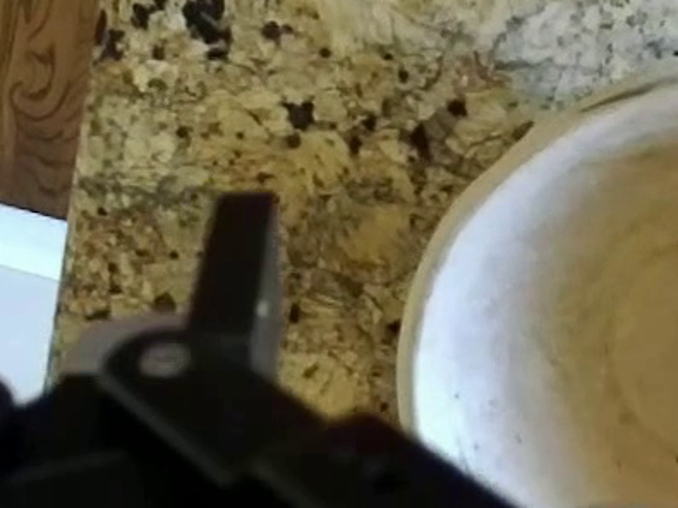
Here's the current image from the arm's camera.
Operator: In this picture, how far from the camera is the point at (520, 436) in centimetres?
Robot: 45.2
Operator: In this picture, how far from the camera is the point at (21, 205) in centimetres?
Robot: 162.6
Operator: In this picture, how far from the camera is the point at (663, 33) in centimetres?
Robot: 43.8
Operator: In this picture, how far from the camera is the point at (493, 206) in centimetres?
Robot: 40.4
